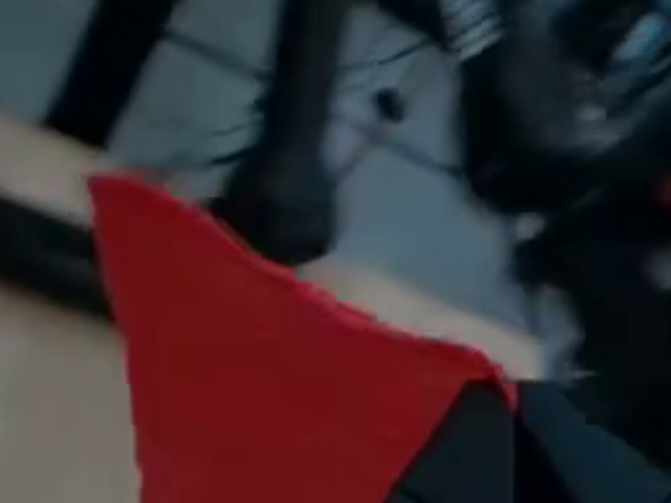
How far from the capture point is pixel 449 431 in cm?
8.7

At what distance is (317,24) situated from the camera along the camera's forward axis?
0.556 metres

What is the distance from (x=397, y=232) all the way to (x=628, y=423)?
7.395ft

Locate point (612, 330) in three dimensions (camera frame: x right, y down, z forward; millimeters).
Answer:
(130, 37, 382)

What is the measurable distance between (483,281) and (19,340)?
7.176 feet

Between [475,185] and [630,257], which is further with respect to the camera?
[475,185]

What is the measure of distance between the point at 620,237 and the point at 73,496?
1.168 feet

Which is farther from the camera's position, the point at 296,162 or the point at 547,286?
the point at 296,162

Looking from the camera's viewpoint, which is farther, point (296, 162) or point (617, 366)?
point (296, 162)

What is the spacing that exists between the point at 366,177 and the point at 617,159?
92.74 inches

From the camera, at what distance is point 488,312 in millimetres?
2538

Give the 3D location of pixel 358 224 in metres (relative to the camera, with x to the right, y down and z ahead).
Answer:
(0.078, -0.080, 2.527)

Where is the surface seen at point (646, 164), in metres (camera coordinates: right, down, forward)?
(0.147, -0.041, 0.384)

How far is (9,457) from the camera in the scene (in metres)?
0.521

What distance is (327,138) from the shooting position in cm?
58.9

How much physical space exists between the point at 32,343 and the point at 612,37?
4912 millimetres

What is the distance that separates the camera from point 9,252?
0.605m

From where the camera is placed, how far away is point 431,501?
70 millimetres

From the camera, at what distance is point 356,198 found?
2.616 m

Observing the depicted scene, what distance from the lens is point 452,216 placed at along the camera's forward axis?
2.864 meters

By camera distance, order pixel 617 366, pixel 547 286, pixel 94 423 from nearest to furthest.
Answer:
pixel 617 366, pixel 547 286, pixel 94 423

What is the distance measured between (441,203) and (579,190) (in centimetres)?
249.8

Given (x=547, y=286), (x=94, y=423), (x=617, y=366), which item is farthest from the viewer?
(x=94, y=423)
